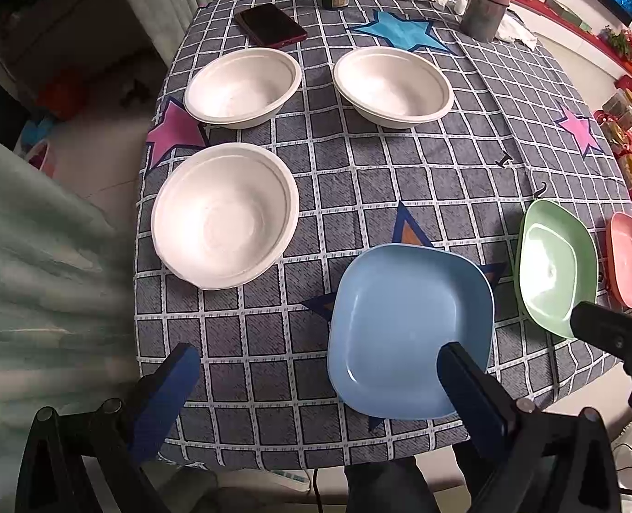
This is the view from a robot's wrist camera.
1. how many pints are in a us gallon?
8 pints
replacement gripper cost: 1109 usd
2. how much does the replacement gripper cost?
the replacement gripper costs 1109 usd.
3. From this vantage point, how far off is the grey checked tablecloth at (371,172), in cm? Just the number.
27.8
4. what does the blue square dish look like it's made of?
it looks like it's made of smooth plastic.
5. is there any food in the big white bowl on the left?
no, that bowl is empty.
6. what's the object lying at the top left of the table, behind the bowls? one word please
phone
